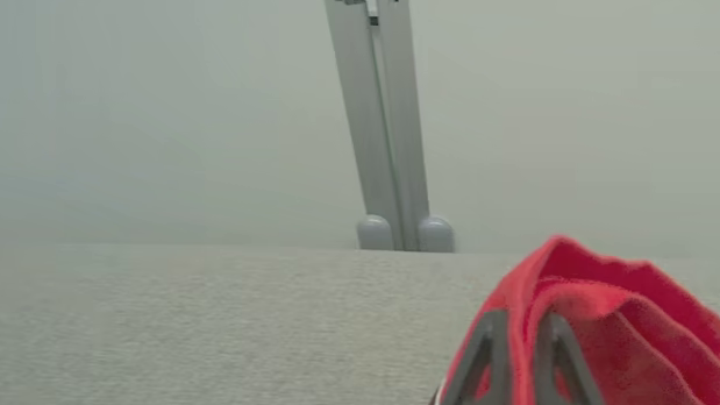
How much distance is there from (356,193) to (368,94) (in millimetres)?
114

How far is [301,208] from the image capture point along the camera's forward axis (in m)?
0.705

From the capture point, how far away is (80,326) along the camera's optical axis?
34.7 centimetres

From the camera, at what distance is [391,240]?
0.681 m

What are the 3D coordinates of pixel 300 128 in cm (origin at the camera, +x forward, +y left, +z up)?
(65.8, 5.8, 7.6)

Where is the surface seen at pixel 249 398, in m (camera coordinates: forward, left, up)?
(0.266, 0.049, -0.088)

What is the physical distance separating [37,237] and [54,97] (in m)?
0.207

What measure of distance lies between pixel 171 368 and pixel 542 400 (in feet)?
0.837

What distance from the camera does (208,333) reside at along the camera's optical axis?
319 millimetres

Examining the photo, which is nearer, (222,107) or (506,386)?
(506,386)

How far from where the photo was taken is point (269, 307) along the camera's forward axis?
1.099ft

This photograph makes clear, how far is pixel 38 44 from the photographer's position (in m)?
0.696

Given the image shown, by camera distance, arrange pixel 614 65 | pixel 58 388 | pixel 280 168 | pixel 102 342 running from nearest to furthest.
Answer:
pixel 58 388
pixel 102 342
pixel 614 65
pixel 280 168

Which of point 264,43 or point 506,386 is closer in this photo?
point 506,386

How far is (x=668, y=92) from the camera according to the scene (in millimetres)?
519

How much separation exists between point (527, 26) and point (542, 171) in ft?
0.479

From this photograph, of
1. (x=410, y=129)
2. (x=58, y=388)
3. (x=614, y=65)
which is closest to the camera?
(x=58, y=388)

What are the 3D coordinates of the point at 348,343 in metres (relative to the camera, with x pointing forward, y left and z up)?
(0.290, 0.006, -0.071)

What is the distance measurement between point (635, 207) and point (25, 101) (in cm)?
67.3

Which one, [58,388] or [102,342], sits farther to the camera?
[102,342]

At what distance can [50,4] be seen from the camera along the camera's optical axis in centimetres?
66.9

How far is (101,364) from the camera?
0.310 m

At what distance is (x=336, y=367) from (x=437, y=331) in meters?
0.053
